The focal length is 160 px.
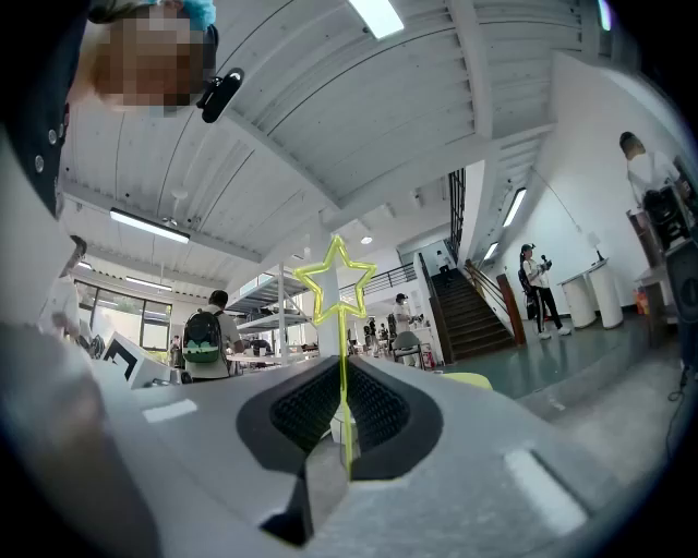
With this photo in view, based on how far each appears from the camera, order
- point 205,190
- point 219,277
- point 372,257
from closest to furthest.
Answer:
1. point 205,190
2. point 219,277
3. point 372,257

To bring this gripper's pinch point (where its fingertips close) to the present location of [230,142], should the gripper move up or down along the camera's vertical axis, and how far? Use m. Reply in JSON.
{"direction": "up", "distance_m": 1.290}

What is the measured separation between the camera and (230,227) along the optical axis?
6.807 ft

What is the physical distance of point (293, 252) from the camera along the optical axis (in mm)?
2561

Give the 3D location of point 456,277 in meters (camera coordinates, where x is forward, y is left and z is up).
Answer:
(5.293, -3.903, -0.018)

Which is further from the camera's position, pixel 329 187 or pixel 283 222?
pixel 283 222

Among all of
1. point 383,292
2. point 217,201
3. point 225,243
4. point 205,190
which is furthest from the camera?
point 383,292

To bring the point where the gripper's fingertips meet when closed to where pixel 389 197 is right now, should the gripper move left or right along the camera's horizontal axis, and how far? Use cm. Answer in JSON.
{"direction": "right", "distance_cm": 51.4}

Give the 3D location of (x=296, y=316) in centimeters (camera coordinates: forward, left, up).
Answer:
(168.9, 54.3, -42.3)

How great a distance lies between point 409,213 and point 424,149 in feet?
21.33

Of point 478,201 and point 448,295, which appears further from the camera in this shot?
point 448,295

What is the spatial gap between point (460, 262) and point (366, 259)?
4.52 meters

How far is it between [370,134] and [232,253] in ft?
8.59

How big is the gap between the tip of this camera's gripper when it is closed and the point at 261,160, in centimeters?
193.2

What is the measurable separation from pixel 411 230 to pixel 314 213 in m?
6.25

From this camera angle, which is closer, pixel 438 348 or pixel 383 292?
pixel 438 348

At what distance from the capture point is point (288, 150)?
132.9 centimetres

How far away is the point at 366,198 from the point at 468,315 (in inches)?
132.29

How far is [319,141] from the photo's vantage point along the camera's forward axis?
4.244ft

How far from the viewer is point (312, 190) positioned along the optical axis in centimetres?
168.6

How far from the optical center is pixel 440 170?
1498 millimetres

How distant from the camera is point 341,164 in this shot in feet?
5.14

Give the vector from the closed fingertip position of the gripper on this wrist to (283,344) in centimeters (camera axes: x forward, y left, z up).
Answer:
(123.7, 55.8, -54.8)

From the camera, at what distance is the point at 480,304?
10.748 ft

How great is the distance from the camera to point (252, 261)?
2744 mm

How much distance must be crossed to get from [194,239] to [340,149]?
7.803 feet

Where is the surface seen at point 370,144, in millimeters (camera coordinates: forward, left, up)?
(1387, -230, 1326)
